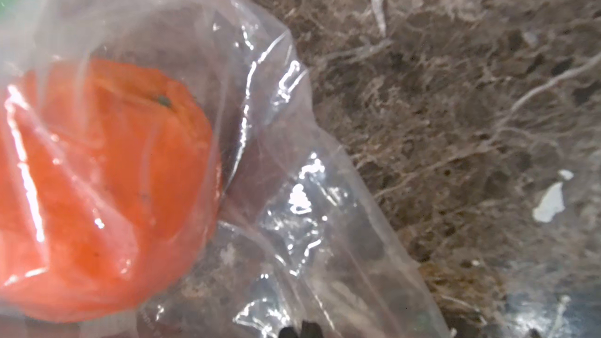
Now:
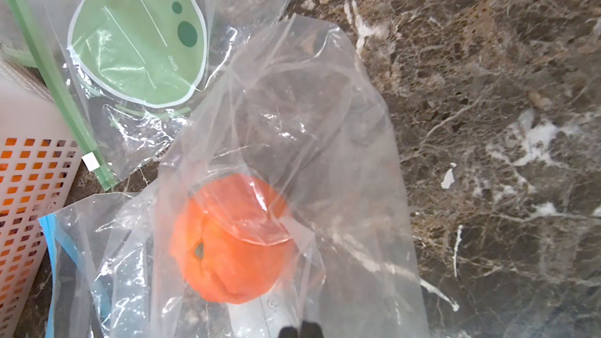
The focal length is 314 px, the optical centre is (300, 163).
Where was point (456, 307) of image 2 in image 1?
out of view
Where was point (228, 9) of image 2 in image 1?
out of view
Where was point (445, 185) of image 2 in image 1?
[542, 215]
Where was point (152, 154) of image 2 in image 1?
hidden
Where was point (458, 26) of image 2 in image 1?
out of view
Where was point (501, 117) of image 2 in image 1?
out of view
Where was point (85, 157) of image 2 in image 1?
out of view
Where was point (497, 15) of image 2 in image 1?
out of view
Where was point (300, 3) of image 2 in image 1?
out of view
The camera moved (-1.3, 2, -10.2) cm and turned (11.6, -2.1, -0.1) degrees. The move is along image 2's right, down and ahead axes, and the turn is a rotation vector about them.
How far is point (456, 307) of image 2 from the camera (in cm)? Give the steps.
Same point in image 1: out of view, so can't triangulate
Depth: about 17.7 cm
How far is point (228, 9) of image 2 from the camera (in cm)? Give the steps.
Same point in image 1: out of view, so can't triangulate
Depth: about 25.2 cm
